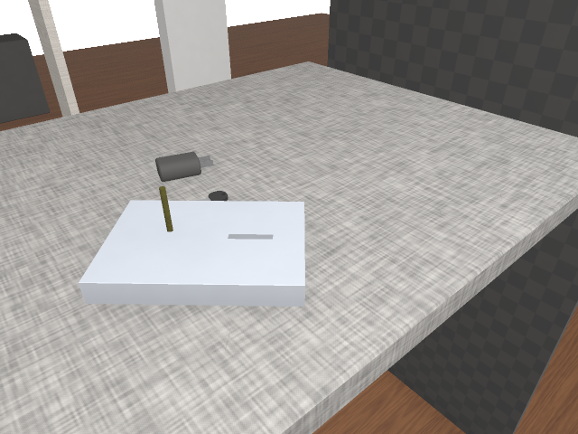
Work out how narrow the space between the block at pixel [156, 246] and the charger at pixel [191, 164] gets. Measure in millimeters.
63

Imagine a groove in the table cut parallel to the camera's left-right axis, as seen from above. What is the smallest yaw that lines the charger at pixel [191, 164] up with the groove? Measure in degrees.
23

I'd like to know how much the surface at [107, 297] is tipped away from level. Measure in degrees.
90

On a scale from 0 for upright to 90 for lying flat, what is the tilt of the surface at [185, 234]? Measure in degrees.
90

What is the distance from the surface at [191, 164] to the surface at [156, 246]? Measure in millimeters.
148

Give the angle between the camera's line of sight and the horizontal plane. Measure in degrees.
33

